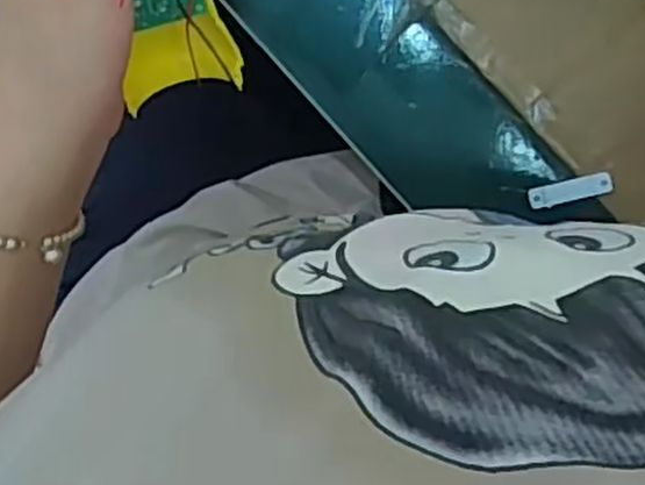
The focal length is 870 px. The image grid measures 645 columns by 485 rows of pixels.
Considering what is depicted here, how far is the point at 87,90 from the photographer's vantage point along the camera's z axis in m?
0.292

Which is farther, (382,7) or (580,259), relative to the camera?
(382,7)

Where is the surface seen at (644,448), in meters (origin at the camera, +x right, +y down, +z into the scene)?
(0.070, 0.044, 0.200)

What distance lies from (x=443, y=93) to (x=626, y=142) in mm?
88

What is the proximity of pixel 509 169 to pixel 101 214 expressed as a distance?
0.282 metres

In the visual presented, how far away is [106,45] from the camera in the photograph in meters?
0.289

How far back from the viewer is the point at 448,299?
0.786 feet

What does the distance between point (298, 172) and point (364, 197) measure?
0.141 feet

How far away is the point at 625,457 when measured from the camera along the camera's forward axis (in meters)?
0.198

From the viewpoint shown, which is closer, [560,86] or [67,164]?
[67,164]

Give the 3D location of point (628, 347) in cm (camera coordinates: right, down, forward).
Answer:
(7.6, 2.6, 22.7)

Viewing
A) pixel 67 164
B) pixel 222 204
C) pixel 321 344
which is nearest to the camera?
pixel 321 344

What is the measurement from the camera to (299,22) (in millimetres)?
407

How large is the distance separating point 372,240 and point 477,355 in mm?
54

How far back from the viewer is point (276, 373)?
21.9cm

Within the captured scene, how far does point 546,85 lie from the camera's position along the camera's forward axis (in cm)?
40.7

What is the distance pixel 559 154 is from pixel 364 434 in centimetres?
24.6

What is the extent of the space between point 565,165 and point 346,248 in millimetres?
191

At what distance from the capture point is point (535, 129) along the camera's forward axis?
41.0 cm

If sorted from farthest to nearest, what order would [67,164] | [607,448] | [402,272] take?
1. [67,164]
2. [402,272]
3. [607,448]

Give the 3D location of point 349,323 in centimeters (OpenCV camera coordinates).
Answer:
(0.7, 2.1, 23.0)

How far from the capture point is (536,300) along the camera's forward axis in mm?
245

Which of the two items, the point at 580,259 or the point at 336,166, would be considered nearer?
the point at 580,259
